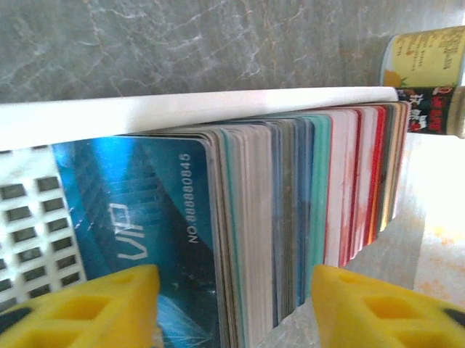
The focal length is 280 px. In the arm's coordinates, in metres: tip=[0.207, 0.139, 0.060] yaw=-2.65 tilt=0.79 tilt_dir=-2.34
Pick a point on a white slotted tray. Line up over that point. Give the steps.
White slotted tray: at (182, 109)
Where the gripper would land: (236, 278)
Gap right in the picture ≈ -0.013 m
Gap up in the picture ≈ 0.054 m
Picture right, in the arm's axes = (cos(yaw), sin(yaw)) = (cos(-2.65), sin(-2.65)) = (-0.882, -0.472)
Picture up, in the arm's axes = (-sin(yaw), cos(yaw)) = (0.472, -0.882)
Move = gap right × picture right + gap up × picture up = -0.013 × (-0.882, -0.472) + 0.054 × (0.472, -0.882) = (0.037, -0.041) m
New position = tip + move = (0.207, 0.139) + (0.037, -0.041) = (0.244, 0.098) m
Length of the move = √(0.037² + (-0.041)²) = 0.055 m
Lined up already (within 0.02 m)? 0.055 ≥ 0.02, so no
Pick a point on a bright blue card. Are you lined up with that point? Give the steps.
Bright blue card: at (139, 196)
Where the gripper would land: (236, 278)
Gap right in the picture ≈ -0.023 m
Gap up in the picture ≈ 0.029 m
Picture right, in the arm's axes = (cos(yaw), sin(yaw)) = (cos(-2.65), sin(-2.65)) = (-0.882, -0.472)
Picture up, in the arm's axes = (-sin(yaw), cos(yaw)) = (0.472, -0.882)
Move = gap right × picture right + gap up × picture up = -0.023 × (-0.882, -0.472) + 0.029 × (0.472, -0.882) = (0.034, -0.015) m
New position = tip + move = (0.207, 0.139) + (0.034, -0.015) = (0.241, 0.124) m
Length of the move = √(0.034² + (-0.015)²) = 0.037 m
Lined up (within 0.02 m)? 0.037 ≥ 0.02, so no
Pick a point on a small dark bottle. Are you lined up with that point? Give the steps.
Small dark bottle: at (439, 109)
Where the gripper would land: (236, 278)
Gap right in the picture ≈ 0.195 m
Gap up in the picture ≈ 0.052 m
Picture right, in the arm's axes = (cos(yaw), sin(yaw)) = (cos(-2.65), sin(-2.65)) = (-0.882, -0.472)
Picture up, in the arm's axes = (-sin(yaw), cos(yaw)) = (0.472, -0.882)
Move = gap right × picture right + gap up × picture up = 0.195 × (-0.882, -0.472) + 0.052 × (0.472, -0.882) = (-0.147, -0.138) m
New position = tip + move = (0.207, 0.139) + (-0.147, -0.138) = (0.060, 0.001) m
Length of the move = √((-0.147)² + (-0.138)²) = 0.202 m
Lined up (within 0.02 m)? 0.202 ≥ 0.02, so no
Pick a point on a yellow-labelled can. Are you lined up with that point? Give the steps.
Yellow-labelled can: at (429, 54)
Where the gripper would land: (236, 278)
Gap right in the picture ≈ 0.238 m
Gap up in the picture ≈ 0.097 m
Picture right, in the arm's axes = (cos(yaw), sin(yaw)) = (cos(-2.65), sin(-2.65)) = (-0.882, -0.472)
Picture up, in the arm's axes = (-sin(yaw), cos(yaw)) = (0.472, -0.882)
Move = gap right × picture right + gap up × picture up = 0.238 × (-0.882, -0.472) + 0.097 × (0.472, -0.882) = (-0.164, -0.198) m
New position = tip + move = (0.207, 0.139) + (-0.164, -0.198) = (0.043, -0.059) m
Length of the move = √((-0.164)² + (-0.198)²) = 0.257 m
Lined up (within 0.02 m)? 0.257 ≥ 0.02, so no
